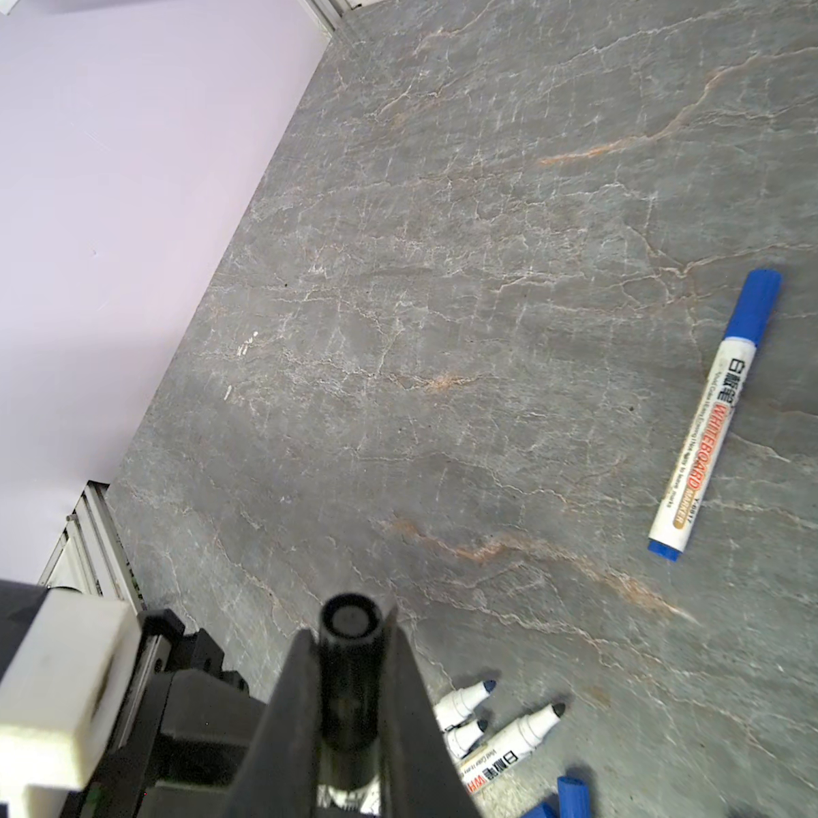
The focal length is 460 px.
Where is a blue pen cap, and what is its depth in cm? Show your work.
Pixel: (754, 308)
Endpoints: (742, 337), (768, 269)
Size in the image = √((768 − 742)² + (337 − 269)²) = 73 px
True size ≈ 3.4 cm
Distance = focal length × true size / size in the image = 460 × 3.4 / 73 = 21.4 cm
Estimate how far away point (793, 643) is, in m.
0.185
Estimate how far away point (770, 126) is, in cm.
24.7
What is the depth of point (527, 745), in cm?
22.4
